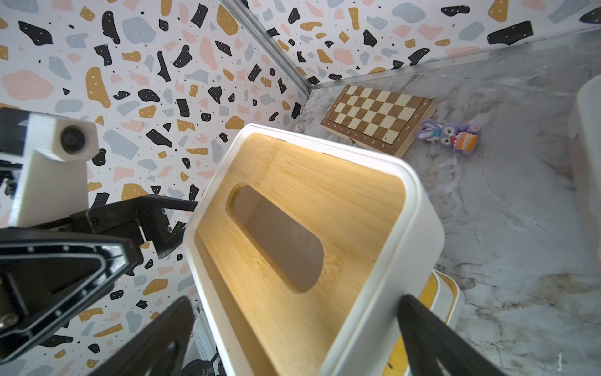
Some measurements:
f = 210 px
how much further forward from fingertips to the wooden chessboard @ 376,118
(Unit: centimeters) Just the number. 40.7
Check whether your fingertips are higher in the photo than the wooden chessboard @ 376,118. no
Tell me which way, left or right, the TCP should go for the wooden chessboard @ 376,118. right
